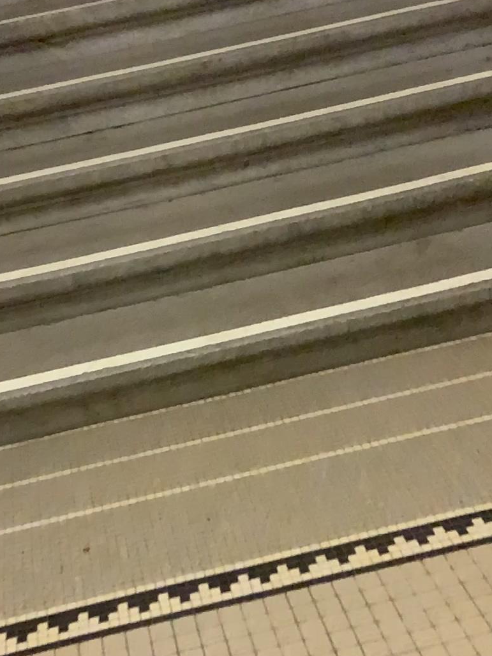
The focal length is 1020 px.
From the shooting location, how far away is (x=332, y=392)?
99.5 inches

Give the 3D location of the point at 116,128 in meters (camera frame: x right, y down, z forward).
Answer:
(-0.39, -0.60, 3.13)

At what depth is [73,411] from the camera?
259 cm

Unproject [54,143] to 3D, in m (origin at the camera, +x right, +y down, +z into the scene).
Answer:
(-0.58, -0.56, 3.10)

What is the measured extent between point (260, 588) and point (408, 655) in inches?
12.9

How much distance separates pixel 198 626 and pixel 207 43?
2.09 metres

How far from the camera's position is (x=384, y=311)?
8.58 feet

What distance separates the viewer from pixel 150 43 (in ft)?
11.0

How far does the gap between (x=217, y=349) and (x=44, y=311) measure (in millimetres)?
513

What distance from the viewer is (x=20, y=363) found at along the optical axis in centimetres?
257

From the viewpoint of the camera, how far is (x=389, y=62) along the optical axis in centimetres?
325

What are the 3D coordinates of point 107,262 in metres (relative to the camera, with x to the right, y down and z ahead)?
(-0.38, -0.18, 2.77)

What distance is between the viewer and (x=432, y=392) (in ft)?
8.10

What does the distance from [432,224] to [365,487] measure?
97cm

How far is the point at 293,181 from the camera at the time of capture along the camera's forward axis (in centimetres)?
294

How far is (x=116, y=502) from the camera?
7.36ft
